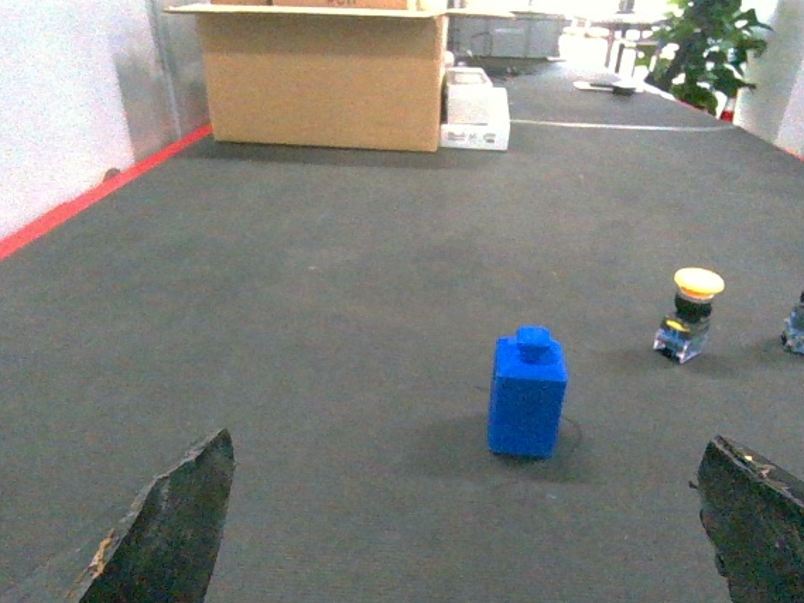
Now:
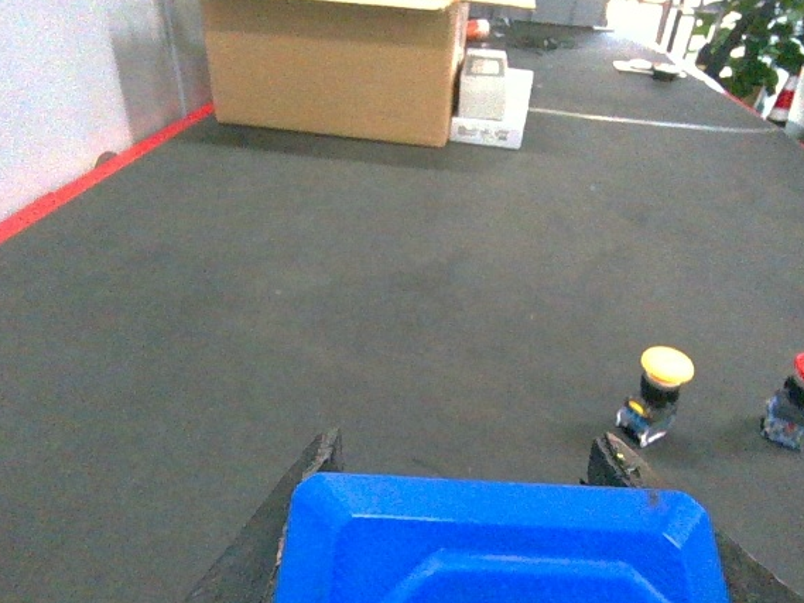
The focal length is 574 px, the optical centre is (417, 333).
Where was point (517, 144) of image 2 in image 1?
[504, 146]
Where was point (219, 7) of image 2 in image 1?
[217, 27]
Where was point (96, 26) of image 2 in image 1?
[102, 46]
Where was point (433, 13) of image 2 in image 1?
[425, 21]
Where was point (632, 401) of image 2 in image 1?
[669, 320]
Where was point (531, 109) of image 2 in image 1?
[511, 119]
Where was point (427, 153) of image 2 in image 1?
[420, 157]
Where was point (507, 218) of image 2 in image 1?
[510, 202]
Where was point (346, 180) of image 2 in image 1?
[351, 180]
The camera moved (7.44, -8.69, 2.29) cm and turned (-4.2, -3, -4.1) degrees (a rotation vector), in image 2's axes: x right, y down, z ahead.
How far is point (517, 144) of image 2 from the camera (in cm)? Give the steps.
Match in image 1: (504, 146)
Lens distortion: small
Corrected for the turn = (504, 146) rotated by (4.2, 3, 4.1) degrees = (553, 104)
Parallax in y = 104 − 144 = -40 px
Pixels from centre = 104 − 333 = -229 px
Depth = (focal length × move down − pixels from centre × move ahead) ÷ parallax = (574 × (-8.69) − (-229) × 2.29) ÷ (-40) = (-4988.06 − (-524.41)) ÷ (-40) = -4463.65 ÷ (-40) = 111.6 cm
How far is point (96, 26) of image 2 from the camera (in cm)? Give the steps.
Match in image 1: (102, 46)
Lens distortion: small
Corrected for the turn = (102, 46) rotated by (4.2, 3, 4.1) degrees = (151, -22)
Parallax in x = 151 − 96 = 55 px
Pixels from centre = 151 − 417 = -266 px
Depth = (focal length × move right − pixels from centre × move ahead) ÷ parallax = (574 × 7.44 − (-266) × 2.29) ÷ 55 = (4270.56 − (-609.14)) ÷ 55 = 4879.7 ÷ 55 = 88.7 cm
